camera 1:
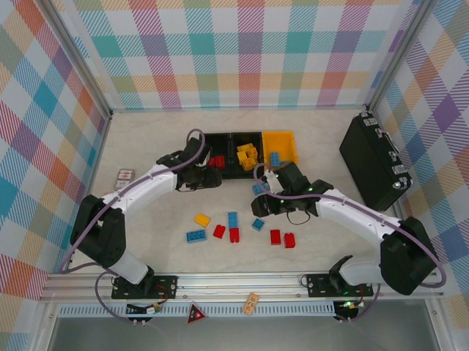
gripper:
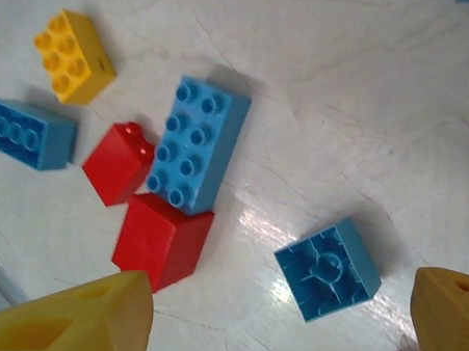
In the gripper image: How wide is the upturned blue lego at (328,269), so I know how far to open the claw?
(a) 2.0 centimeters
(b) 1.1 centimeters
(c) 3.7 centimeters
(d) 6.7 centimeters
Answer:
c
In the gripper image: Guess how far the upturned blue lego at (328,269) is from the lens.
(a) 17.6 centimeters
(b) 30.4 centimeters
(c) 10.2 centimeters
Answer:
a
